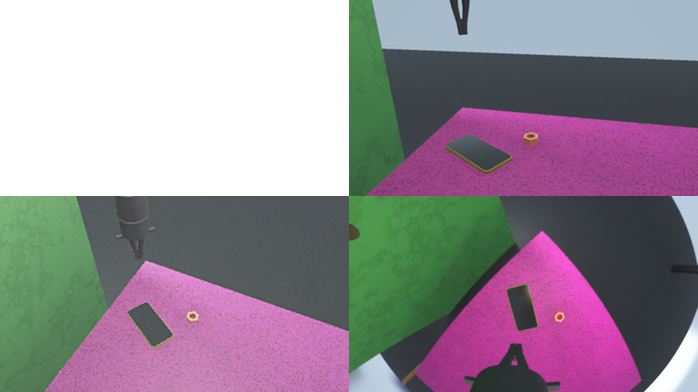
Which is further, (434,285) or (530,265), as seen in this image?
(434,285)

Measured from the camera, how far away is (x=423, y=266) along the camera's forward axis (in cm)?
40.8

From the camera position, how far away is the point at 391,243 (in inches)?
7.56

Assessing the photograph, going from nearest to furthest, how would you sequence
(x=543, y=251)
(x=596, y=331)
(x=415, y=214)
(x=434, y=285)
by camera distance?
(x=415, y=214) < (x=543, y=251) < (x=596, y=331) < (x=434, y=285)

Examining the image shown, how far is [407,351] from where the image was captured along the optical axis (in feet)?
5.128

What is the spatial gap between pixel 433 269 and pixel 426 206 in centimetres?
34.1

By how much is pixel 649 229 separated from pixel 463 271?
8.622ft

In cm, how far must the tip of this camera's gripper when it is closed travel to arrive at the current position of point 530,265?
29.4

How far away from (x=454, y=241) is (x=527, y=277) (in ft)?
1.196

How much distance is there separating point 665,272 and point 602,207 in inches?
66.12

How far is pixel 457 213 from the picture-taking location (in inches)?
13.40

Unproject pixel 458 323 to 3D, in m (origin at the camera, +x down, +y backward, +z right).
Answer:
(0.115, -0.449, -0.254)

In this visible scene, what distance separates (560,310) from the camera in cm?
43.0

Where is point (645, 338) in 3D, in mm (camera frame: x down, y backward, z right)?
(779, -1401, 2145)

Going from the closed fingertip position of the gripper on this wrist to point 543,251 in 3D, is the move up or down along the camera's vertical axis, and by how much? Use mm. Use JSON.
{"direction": "up", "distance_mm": 214}

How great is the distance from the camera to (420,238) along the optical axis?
291 millimetres

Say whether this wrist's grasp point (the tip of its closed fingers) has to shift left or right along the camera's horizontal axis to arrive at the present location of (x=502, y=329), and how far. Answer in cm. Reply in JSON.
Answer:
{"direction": "left", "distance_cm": 6.8}

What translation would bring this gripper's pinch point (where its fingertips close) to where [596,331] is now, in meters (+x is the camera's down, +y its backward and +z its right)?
(0.075, -0.270, 0.302)

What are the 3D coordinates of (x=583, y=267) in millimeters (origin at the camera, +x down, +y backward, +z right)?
(-291, -1278, 663)

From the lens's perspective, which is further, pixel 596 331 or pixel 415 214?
pixel 596 331

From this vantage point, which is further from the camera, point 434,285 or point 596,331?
point 434,285

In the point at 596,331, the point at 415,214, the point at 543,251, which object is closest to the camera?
the point at 415,214

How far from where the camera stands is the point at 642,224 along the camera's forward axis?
113.4cm

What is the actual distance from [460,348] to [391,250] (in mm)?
457

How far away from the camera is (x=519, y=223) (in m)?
1.225

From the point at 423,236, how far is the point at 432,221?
0.058 m

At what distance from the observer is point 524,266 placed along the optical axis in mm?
412
